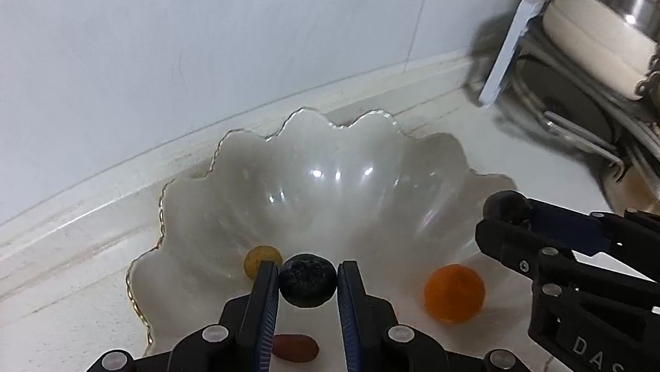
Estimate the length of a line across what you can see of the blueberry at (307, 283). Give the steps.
True span ~ 2.0 cm
Edges: (307, 253), (307, 307)
Span in pixels = 307 - 253 = 54 px
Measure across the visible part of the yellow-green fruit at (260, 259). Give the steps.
True span ~ 2.8 cm
Edges: (244, 268), (278, 250)
Span in pixels = sqrt((278 - 244)**2 + (268 - 250)**2) = 38 px
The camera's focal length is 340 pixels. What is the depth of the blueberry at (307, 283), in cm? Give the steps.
Distance = focal length * true span / span in pixels = 340 * 2.0 / 54 = 12.6 cm
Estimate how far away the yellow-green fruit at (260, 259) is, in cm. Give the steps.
Distance = focal length * true span / span in pixels = 340 * 2.8 / 38 = 25.1 cm
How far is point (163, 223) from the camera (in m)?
0.20
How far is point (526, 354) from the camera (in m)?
0.18
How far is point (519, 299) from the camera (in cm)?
20.4
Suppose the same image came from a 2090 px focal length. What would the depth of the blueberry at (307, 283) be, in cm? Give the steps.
Distance = focal length * true span / span in pixels = 2090 * 2.0 / 54 = 77.4 cm
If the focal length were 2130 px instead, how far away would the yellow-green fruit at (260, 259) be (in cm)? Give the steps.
Distance = focal length * true span / span in pixels = 2130 * 2.8 / 38 = 156.9 cm
